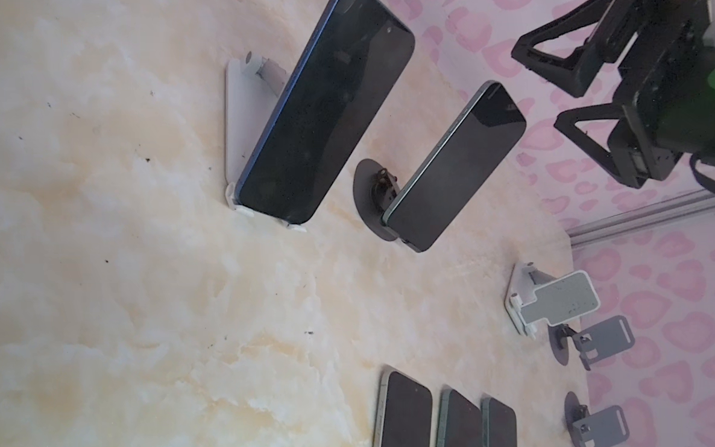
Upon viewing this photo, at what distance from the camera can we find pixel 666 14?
0.946 feet

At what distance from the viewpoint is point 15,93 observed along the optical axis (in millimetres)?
211

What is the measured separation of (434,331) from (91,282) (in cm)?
35.5

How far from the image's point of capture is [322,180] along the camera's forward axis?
1.029 feet

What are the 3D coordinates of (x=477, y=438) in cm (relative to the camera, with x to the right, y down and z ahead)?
(12.9, 22.3, 44.6)

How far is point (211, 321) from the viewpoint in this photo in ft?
0.846

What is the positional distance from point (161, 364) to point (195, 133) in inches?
6.23

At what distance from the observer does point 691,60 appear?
0.290 metres

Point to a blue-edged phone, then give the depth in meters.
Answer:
(323, 104), 0.278 meters

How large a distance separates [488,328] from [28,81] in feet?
1.763

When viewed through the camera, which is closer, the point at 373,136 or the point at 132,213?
the point at 132,213

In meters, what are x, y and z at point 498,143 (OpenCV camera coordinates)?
(0.125, -0.066, 0.410)

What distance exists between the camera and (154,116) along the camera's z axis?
27.4 centimetres

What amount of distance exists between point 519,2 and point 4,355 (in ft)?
2.303

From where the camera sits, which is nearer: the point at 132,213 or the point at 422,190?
the point at 132,213

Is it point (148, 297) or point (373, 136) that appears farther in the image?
point (373, 136)

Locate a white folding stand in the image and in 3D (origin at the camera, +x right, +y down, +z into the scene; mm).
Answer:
[236,123], at (-98, -72, 321)

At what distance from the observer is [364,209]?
42.5 cm

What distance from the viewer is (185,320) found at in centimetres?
24.4
